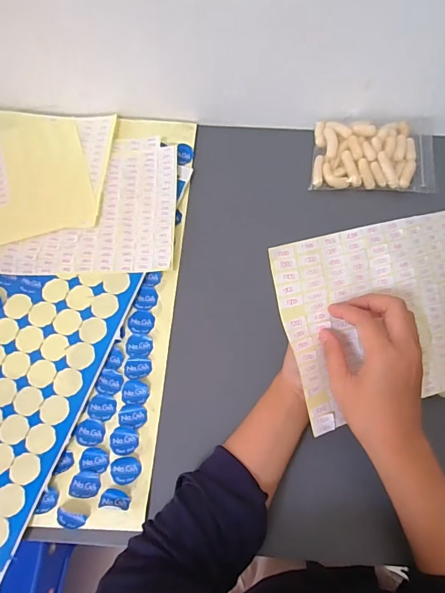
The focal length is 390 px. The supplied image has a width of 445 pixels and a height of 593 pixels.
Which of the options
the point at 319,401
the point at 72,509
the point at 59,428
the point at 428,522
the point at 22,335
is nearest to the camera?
the point at 428,522

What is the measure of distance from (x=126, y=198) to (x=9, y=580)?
36.59 inches

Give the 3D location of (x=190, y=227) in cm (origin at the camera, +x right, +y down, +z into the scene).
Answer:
(-3.4, -7.7, 49.2)

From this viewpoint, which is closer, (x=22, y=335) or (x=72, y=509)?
(x=72, y=509)

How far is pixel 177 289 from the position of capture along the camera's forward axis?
0.457 metres

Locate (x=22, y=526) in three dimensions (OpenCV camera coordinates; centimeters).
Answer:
(-18.5, 21.5, 36.0)

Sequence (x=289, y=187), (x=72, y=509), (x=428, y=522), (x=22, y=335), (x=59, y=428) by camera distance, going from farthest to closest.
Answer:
(x=289, y=187)
(x=22, y=335)
(x=59, y=428)
(x=72, y=509)
(x=428, y=522)

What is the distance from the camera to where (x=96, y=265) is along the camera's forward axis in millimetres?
479

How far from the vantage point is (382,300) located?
11.82 inches

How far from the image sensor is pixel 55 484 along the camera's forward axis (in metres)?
0.375

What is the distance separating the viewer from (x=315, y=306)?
329 millimetres

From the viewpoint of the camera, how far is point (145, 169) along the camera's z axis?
0.521 metres

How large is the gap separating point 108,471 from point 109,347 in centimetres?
12.8

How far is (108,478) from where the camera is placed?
0.374m

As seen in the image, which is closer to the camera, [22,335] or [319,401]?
[319,401]

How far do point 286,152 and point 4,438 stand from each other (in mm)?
458

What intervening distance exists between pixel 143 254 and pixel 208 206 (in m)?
0.101

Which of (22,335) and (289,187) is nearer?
(22,335)

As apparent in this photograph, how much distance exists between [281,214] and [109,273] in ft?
0.704

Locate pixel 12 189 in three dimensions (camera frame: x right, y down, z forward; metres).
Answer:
(-0.251, -0.123, 0.541)

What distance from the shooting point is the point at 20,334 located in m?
0.451

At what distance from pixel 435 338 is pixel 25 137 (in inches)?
21.60

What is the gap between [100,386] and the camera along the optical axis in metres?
0.416
